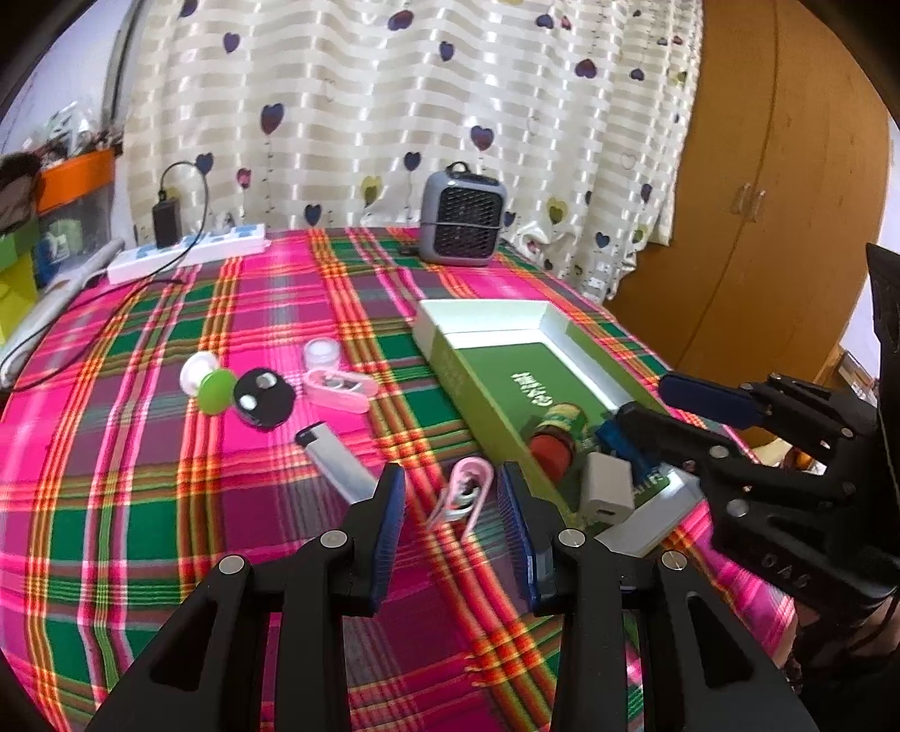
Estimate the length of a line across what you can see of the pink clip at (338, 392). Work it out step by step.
Physical size ≈ 2.5 cm
Edge pixels: (335, 408), (343, 371)
Size in pixels = √((343 − 335)² + (408 − 371)²) = 38 px
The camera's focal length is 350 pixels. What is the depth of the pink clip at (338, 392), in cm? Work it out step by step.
Depth = focal length × physical size ÷ size in pixels = 350 × 2.5 ÷ 38 = 23.0 cm
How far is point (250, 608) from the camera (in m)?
0.056
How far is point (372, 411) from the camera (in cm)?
22.9
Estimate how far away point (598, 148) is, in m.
0.676
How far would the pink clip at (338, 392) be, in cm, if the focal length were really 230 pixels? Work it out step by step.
Depth = focal length × physical size ÷ size in pixels = 230 × 2.5 ÷ 38 = 15.1 cm
